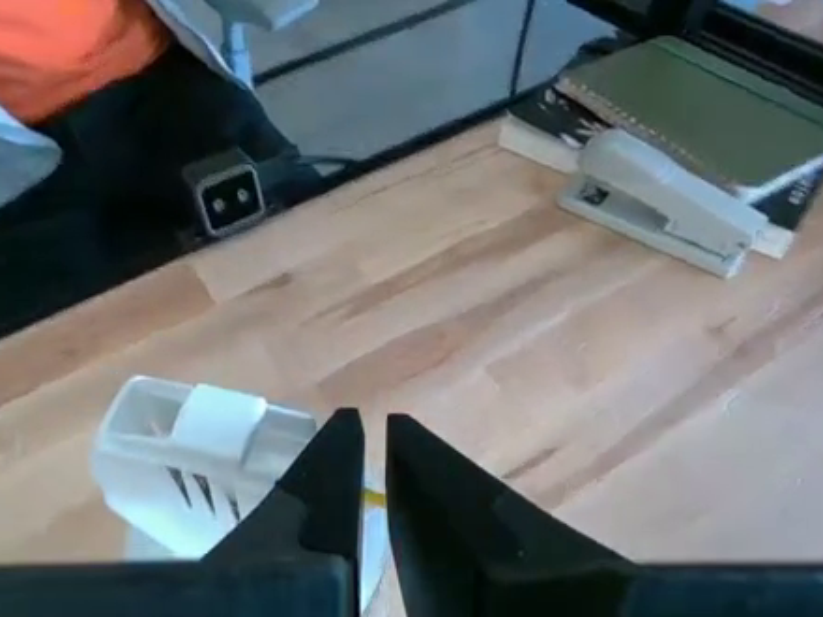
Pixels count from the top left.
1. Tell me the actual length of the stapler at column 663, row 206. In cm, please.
11.8
